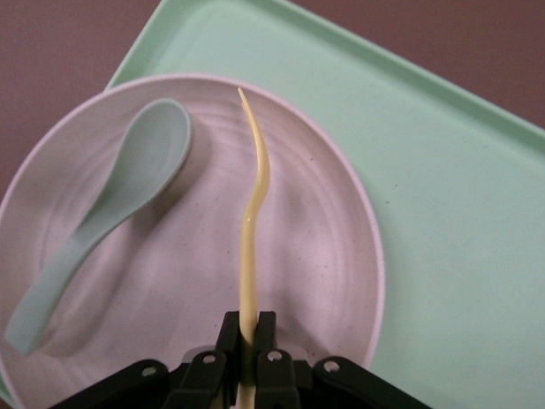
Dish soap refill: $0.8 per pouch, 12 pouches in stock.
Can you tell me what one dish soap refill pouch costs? $0.8 per pouch
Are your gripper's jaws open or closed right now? Closed around an item
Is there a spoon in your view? Yes, there is a spoon in view.
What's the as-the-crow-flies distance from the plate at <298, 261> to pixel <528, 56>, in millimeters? That's roughly 159 millimeters.
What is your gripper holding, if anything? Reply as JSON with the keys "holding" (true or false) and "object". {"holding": true, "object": "thin, wavy pale yellow item with a pointed tip"}
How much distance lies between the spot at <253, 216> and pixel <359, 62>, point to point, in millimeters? Approximately 103 millimeters.
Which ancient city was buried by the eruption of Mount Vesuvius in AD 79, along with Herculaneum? Pompeii was buried by the eruption, along with Herculaneum.
